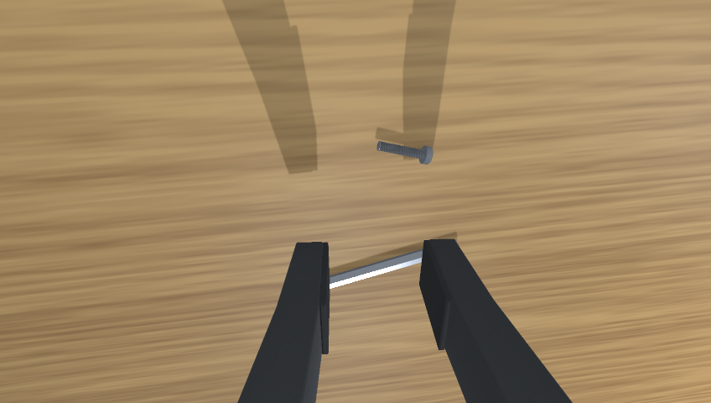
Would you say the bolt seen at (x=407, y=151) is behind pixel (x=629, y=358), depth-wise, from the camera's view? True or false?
false
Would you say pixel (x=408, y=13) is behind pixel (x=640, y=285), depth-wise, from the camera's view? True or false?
false
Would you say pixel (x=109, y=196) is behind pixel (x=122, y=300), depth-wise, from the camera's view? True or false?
false
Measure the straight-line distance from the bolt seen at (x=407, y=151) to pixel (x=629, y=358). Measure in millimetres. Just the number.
219
